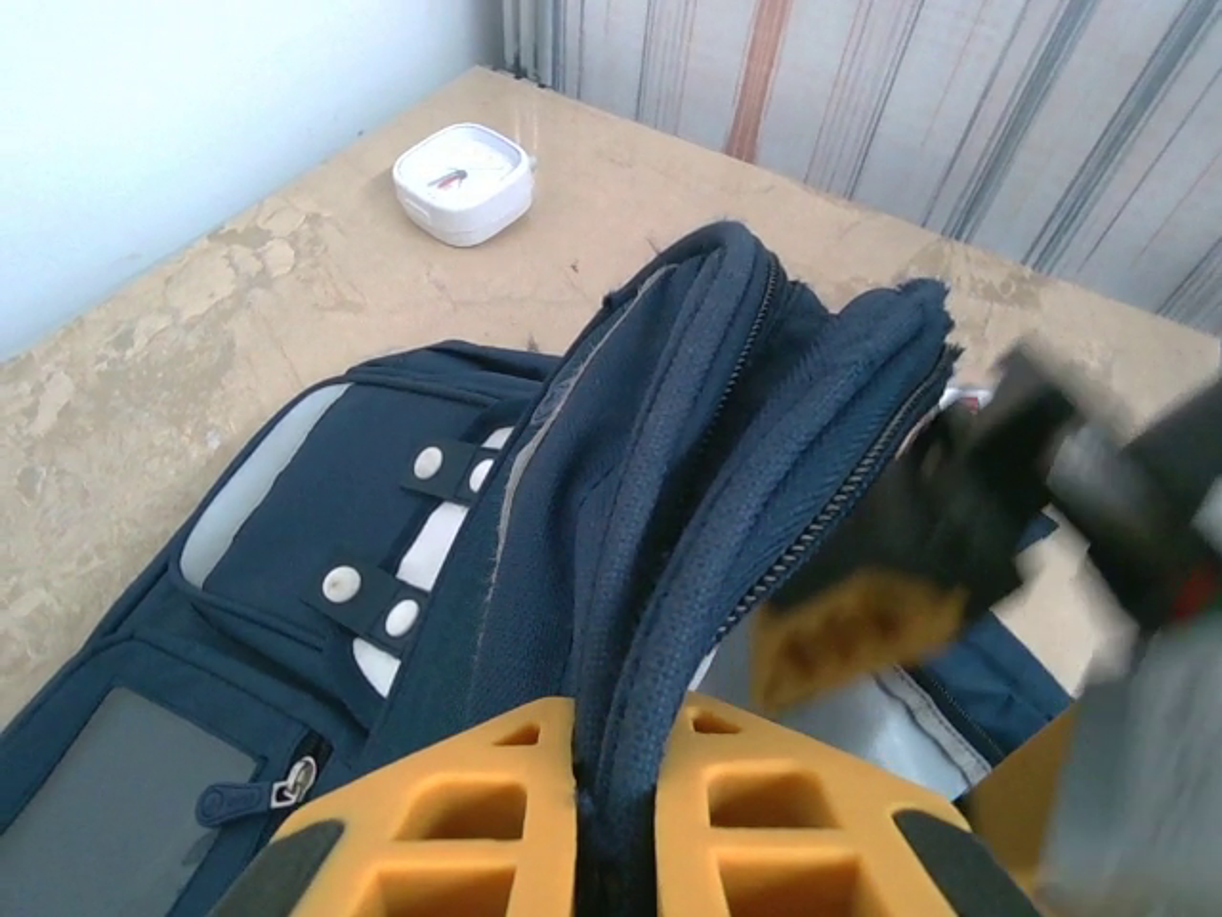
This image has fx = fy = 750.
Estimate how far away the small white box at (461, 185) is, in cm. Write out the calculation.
Physical span ~ 10.3 cm
Endpoints: (411, 219), (523, 145)
Apparent span = sqrt((523 - 411)**2 + (219 - 145)**2) = 134 px
Distance = focal length * physical span / apparent span = 750 * 10.3 / 134 = 57.6 cm
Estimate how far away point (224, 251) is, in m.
0.550
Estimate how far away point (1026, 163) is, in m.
0.619
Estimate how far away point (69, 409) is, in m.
0.449
